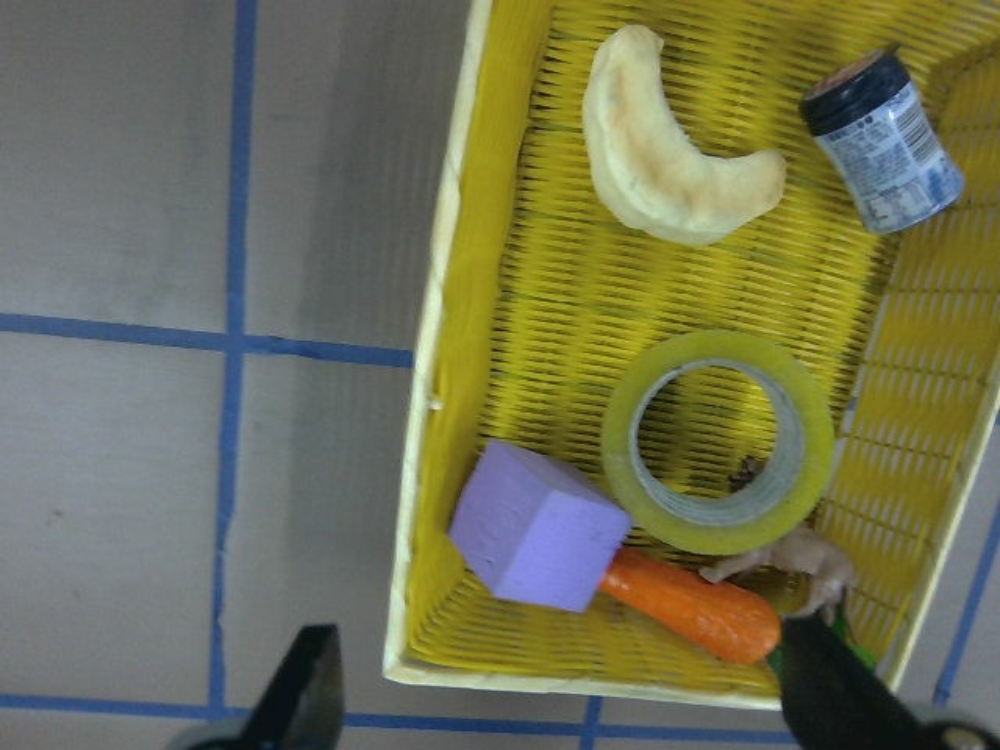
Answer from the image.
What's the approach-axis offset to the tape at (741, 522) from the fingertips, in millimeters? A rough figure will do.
I'd say 196 millimetres.
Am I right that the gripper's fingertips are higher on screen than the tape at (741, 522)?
No.
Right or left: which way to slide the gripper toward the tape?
For the tape, it's right.
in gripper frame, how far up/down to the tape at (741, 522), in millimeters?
The gripper should go 34 millimetres down.
